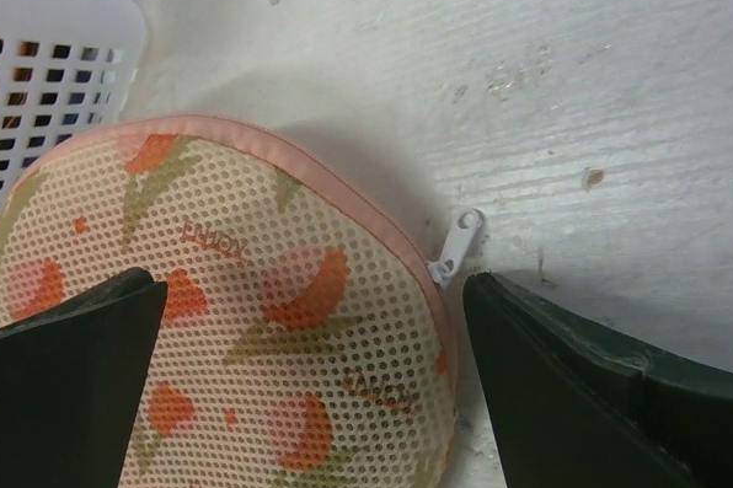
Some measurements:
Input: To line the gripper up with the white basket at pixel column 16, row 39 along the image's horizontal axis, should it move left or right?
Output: Left.
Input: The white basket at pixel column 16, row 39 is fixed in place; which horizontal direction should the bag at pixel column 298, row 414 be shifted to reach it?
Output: Left.
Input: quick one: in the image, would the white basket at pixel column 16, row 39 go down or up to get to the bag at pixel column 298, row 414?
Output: Down.
